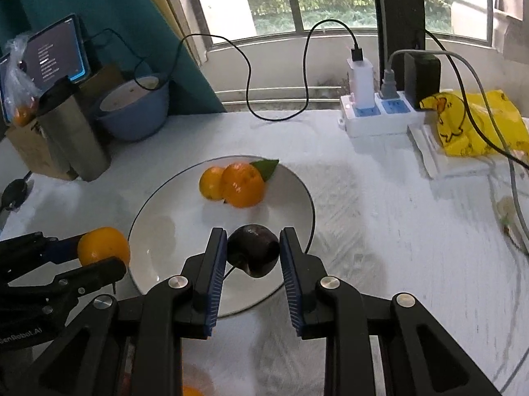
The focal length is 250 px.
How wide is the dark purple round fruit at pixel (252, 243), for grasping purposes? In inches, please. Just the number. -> 1.0
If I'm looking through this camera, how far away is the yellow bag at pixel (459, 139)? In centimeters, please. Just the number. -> 18.5
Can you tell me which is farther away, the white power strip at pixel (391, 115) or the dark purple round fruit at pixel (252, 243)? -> white power strip
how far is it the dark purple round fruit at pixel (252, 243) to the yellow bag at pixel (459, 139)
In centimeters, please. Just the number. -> 22.4
